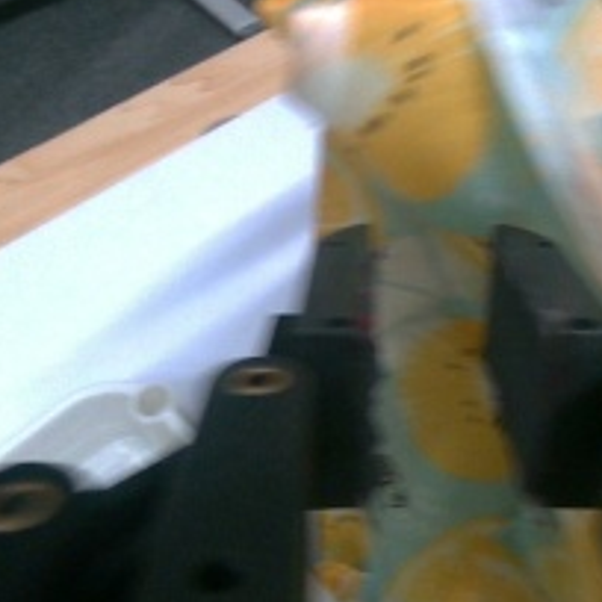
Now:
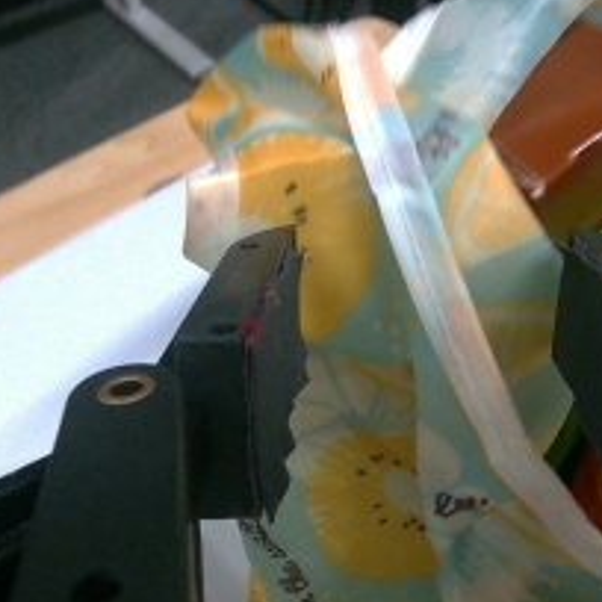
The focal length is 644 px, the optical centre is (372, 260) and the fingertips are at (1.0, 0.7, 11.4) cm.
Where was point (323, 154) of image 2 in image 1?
[430, 3]
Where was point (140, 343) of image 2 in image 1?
[216, 260]
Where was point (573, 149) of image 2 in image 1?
out of view
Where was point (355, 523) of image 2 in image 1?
[448, 420]
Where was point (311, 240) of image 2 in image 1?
[419, 98]
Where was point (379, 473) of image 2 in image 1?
[472, 368]
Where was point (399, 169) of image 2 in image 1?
[517, 13]
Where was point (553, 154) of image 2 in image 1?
out of view
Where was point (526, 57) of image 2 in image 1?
out of view
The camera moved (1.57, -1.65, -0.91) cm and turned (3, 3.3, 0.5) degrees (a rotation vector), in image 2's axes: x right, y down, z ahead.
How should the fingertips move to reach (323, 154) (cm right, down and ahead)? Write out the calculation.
Same point in image 1: (430, 3)
Lens distortion: small
Without the rotation = (430, 3) rotated by (-3, -3.3, -0.5) degrees = (390, 42)
Parallax in y = 42 - 154 = -112 px
Pixels from centre = 42 - 260 = -218 px
Depth = (focal length · move down - pixels from centre · move ahead) / parallax = (644 · (-1.65) - (-218) · (-0.91)) / (-112) = (-1062.6 - 198.38) / (-112) = -1260.98 / (-112) = 11.3 cm
Right of the camera = (x - centre x) · depth / focal length = (323 - 372) · 11.3 / 644 = -0.9 cm
Down from the camera = (y - centre y) · depth / focal length = (154 - 260) · 11.3 / 644 = -1.9 cm
From the fingertips = (right, down, depth) - fingertips = (-0.9, -1.9, 11.3) - (1.0, 0.7, 11.4) = (-1.9, -2.6, -0.1) cm
Is that point where the fingertips would close? no
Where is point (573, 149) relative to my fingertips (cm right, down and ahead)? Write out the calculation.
Same point in image 1: out of view, so can't triangulate
Depth ≈ 12.2 cm
Right of the camera = (x - centre x) · depth / focal length = (573 - 372) · 12.2 / 644 = 3.8 cm
Down from the camera = (y - centre y) · depth / focal length = (149 - 260) · 12.2 / 644 = -2.1 cm
From the fingertips = (right, down, depth) - fingertips = (3.8, -2.1, 12.2) - (1.0, 0.7, 11.4) = (2.8, -2.8, 0.8) cm
Is that point where the fingertips would close? no
